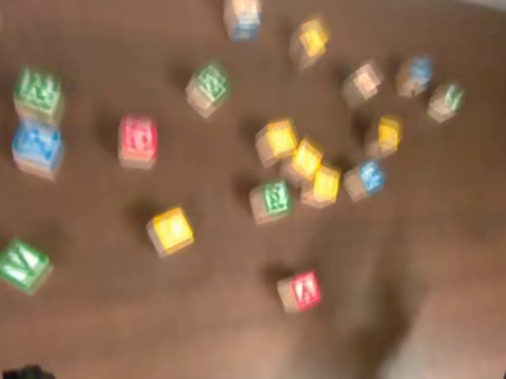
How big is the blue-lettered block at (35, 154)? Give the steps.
Physical size ~ 4.4 cm
Edge pixels: (30, 171), (45, 125)
Size in the image = sqrt((45 - 30)**2 + (171 - 125)**2) = 48 px
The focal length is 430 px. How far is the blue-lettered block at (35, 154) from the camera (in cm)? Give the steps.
Distance = focal length * physical size / size in the image = 430 * 4.4 / 48 = 39.4 cm
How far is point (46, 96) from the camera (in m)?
0.378
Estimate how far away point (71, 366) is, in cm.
36.8
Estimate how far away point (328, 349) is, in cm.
48.6
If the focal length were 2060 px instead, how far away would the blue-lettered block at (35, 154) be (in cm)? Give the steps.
Distance = focal length * physical size / size in the image = 2060 * 4.4 / 48 = 188.8 cm
